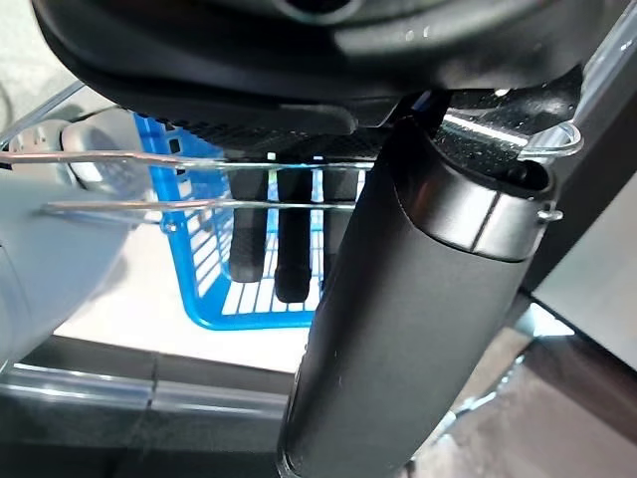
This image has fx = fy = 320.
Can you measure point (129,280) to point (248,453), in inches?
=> 21.5 inches.
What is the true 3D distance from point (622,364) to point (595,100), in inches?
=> 22.5 inches.
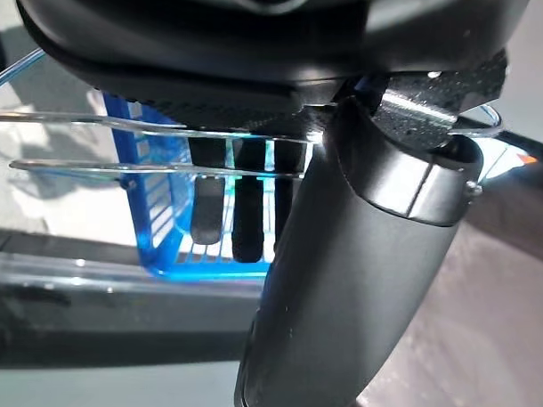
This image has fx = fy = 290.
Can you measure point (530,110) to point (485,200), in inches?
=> 11.9 inches.
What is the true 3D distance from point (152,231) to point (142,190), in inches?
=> 2.2 inches.
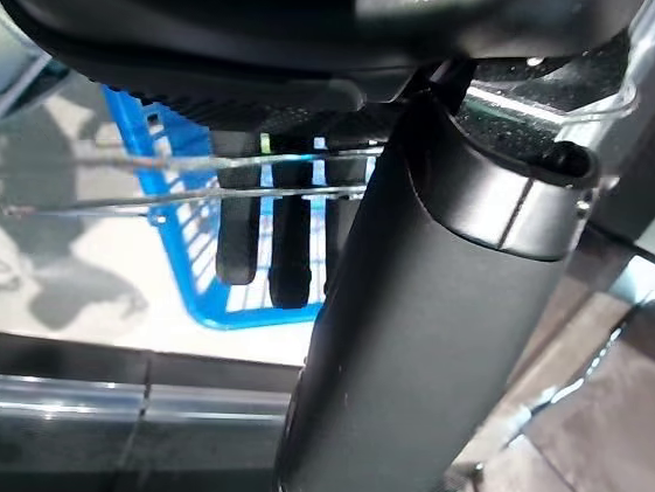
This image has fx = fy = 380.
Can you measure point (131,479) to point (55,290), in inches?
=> 14.1 inches.
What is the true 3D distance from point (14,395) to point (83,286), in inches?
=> 6.7 inches.
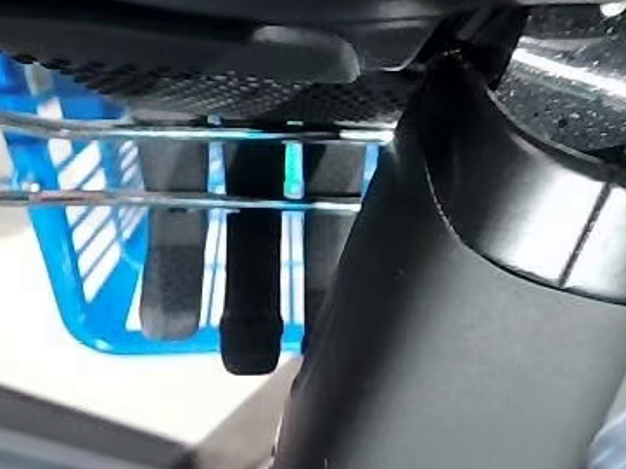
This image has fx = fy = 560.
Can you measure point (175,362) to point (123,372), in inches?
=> 3.1 inches.
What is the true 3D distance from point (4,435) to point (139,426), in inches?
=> 9.7 inches.
